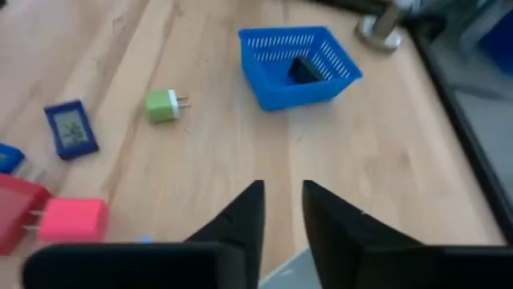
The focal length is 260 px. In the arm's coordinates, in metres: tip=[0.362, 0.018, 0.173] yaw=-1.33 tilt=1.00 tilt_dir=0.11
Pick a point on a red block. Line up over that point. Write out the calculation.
Red block: at (26, 196)
Going straight down, the gripper lands at: (230, 269)
Offset right in the picture ≈ -0.179 m
Offset up in the picture ≈ 0.040 m
Picture right, in the arm's axes = (cos(yaw), sin(yaw)) = (cos(-1.33), sin(-1.33)) = (0.238, -0.971)
Picture up, in the arm's axes = (-sin(yaw), cos(yaw)) = (0.971, 0.238)
Move = offset right × picture right + offset up × picture up = -0.179 × (0.238, -0.971) + 0.040 × (0.971, 0.238) = (-0.004, 0.183) m
New position = tip + move = (0.362, 0.018) + (-0.004, 0.183) = (0.358, 0.201) m
Length of the move = √((-0.004)² + 0.183²) = 0.183 m
Lined up to begin with (within 0.02 m)? 0.183 ≥ 0.02, so no
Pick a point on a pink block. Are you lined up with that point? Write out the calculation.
Pink block: at (74, 220)
Going straight down, the gripper lands at: (230, 269)
Offset right in the picture ≈ -0.134 m
Offset up in the picture ≈ 0.023 m
Picture right, in the arm's axes = (cos(yaw), sin(yaw)) = (cos(-1.33), sin(-1.33)) = (0.238, -0.971)
Picture up, in the arm's axes = (-sin(yaw), cos(yaw)) = (0.971, 0.238)
Move = offset right × picture right + offset up × picture up = -0.134 × (0.238, -0.971) + 0.023 × (0.971, 0.238) = (-0.010, 0.136) m
New position = tip + move = (0.362, 0.018) + (-0.010, 0.136) = (0.352, 0.154) m
Length of the move = √((-0.010)² + 0.136²) = 0.136 m
Lined up (within 0.02 m)? 0.136 ≥ 0.02, so no
